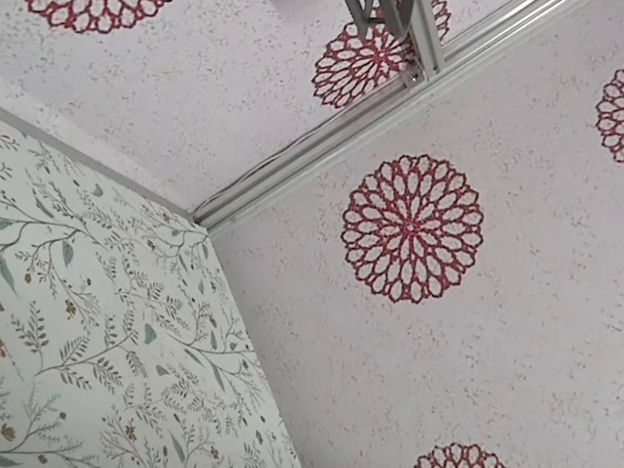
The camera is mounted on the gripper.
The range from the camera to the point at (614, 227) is 85 centimeters.
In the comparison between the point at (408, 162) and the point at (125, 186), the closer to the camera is the point at (125, 186).
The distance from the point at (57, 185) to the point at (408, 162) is 51 centimeters.
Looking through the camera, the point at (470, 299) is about 89 centimeters away.
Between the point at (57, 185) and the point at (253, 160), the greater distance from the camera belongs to the point at (253, 160).
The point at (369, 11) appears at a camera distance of 63 centimeters.
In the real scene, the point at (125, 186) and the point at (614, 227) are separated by 63 centimeters, point to point.
